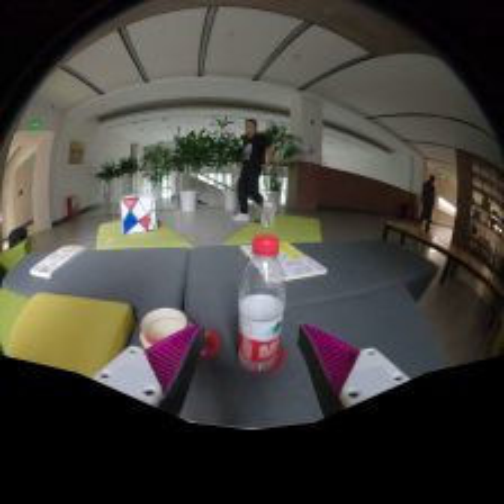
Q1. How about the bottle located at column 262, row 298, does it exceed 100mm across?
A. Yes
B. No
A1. B

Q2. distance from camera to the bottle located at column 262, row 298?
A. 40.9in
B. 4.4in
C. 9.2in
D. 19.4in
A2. C

